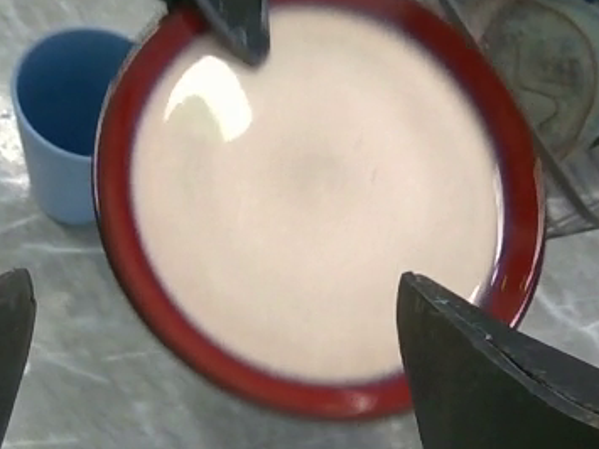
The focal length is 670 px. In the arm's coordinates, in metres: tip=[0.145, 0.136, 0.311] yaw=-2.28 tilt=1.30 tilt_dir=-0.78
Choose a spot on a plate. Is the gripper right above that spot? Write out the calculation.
Plate: pixel (324, 186)
Going straight down, the gripper lands at: (102, 427)
Error right in the picture: about 0.077 m
Error up in the picture: about 0.090 m
Picture right, in the arm's axes = (cos(yaw), sin(yaw)) = (cos(-2.28), sin(-2.28)) = (-0.651, -0.759)
Picture up, in the arm's axes = (-sin(yaw), cos(yaw)) = (0.759, -0.651)
Move = error right * picture right + error up * picture up = 0.077 * (-0.651, -0.759) + 0.090 * (0.759, -0.651) = (0.018, -0.117) m
Goal = tip + move = (0.145, 0.136) + (0.018, -0.117) = (0.163, 0.019) m
Length of the move = sqrt(0.018^2 + (-0.117)^2) = 0.118 m
Lined up (within 0.02 m)? 0.118 >= 0.02, so no
